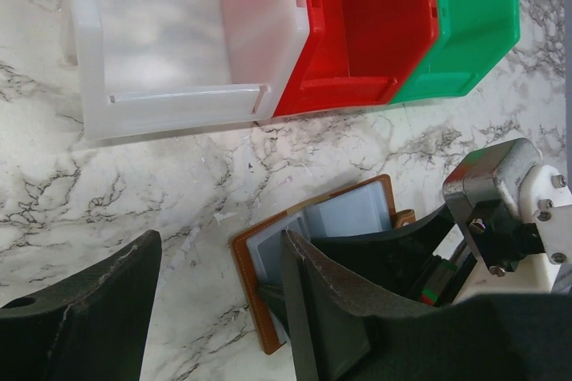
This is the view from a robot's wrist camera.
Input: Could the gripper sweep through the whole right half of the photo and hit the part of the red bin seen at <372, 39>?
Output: yes
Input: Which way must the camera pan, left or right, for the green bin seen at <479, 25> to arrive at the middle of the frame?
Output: right
